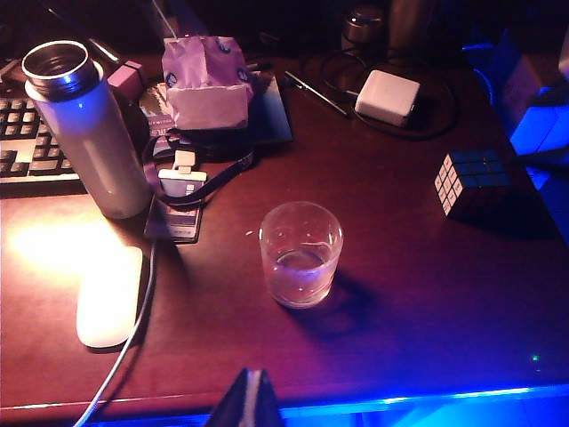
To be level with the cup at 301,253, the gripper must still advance 315 millimeters.
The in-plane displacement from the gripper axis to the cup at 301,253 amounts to 17 millimeters to the right and 182 millimeters down.
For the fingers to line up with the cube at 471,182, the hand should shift 210 millimeters to the right.
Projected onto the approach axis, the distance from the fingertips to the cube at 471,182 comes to 359 millimeters.
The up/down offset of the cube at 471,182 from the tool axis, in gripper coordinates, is 113 millimeters down.
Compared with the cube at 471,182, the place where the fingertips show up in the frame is lower.
